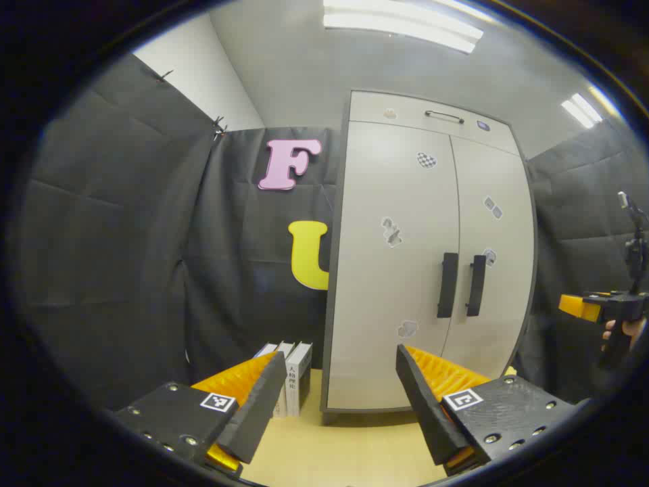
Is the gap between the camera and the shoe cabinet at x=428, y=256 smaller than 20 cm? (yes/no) no
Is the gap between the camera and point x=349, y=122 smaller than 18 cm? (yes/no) no
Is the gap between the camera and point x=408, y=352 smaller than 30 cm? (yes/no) yes
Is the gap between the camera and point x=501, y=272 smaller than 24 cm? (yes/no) no
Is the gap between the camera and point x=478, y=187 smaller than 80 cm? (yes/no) yes
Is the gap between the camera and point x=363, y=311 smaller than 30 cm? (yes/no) no
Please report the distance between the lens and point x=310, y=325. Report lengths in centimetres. Maybe 87.5 cm.
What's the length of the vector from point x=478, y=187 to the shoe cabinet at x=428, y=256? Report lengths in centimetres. 24.4 cm or so.
